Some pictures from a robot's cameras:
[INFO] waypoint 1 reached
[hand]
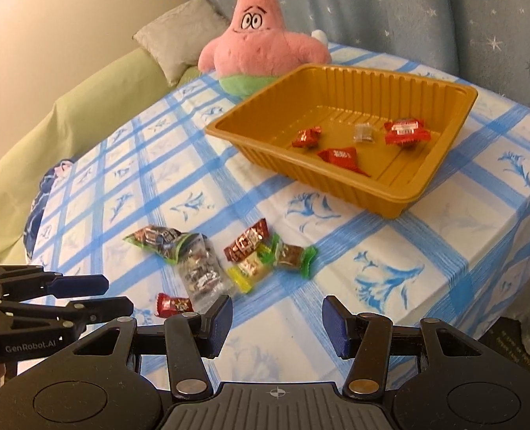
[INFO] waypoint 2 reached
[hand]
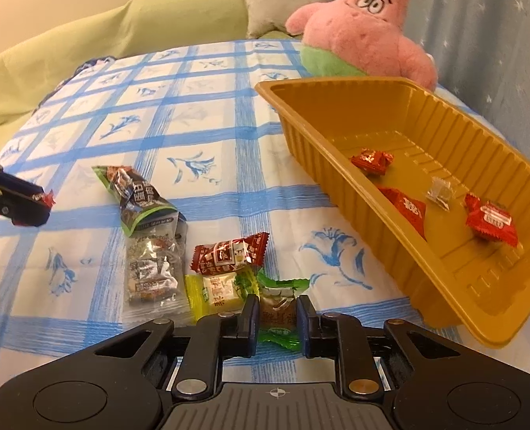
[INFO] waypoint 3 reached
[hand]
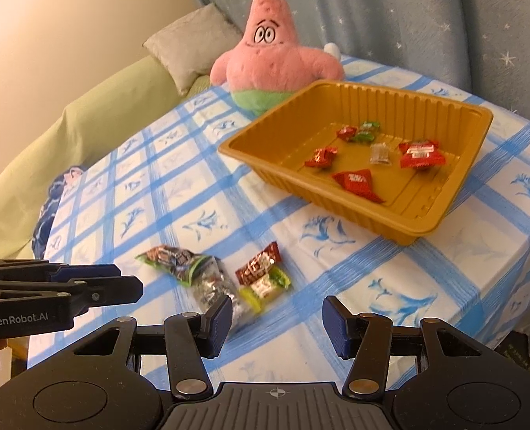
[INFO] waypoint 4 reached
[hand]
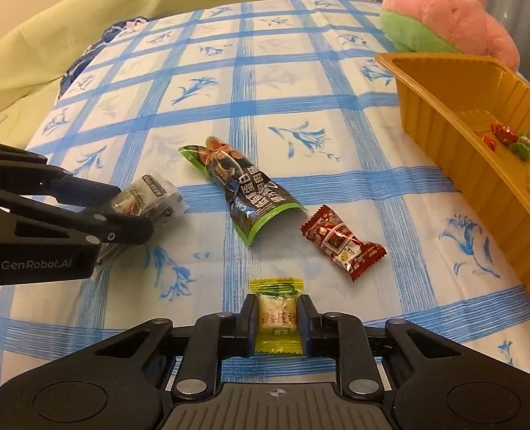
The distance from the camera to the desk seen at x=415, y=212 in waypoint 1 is 0.25 meters.
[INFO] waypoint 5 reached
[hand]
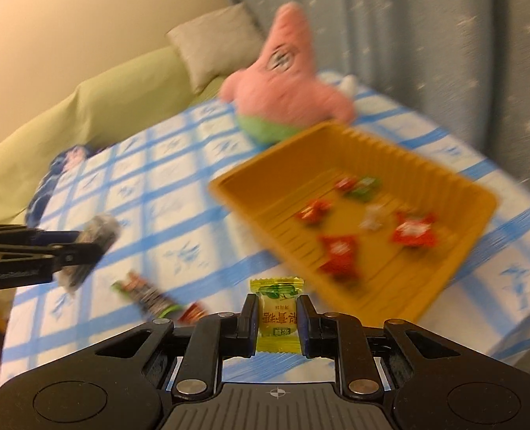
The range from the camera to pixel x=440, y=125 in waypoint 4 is 0.19 meters.
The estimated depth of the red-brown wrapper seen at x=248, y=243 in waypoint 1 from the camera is 0.28 meters.
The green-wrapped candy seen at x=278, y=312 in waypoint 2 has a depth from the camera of 0.13 meters.
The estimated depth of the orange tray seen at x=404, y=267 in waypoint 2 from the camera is 0.16 meters.
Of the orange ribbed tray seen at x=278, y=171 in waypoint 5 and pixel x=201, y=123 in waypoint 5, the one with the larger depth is pixel x=201, y=123 in waypoint 5.
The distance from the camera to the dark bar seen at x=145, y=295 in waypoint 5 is 0.31 meters.
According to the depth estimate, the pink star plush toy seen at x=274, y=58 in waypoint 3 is 0.43 meters from the camera.
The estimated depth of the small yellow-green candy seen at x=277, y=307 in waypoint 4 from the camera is 0.14 meters.
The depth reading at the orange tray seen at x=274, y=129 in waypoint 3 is 0.39 meters.
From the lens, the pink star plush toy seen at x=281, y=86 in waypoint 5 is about 0.42 meters away.
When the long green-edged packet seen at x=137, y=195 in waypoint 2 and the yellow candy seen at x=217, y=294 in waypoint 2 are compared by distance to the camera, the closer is the yellow candy.
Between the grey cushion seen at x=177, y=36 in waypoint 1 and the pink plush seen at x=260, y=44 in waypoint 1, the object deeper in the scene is the grey cushion.
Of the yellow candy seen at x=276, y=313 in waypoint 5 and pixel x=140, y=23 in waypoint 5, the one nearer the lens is the yellow candy seen at x=276, y=313 in waypoint 5.
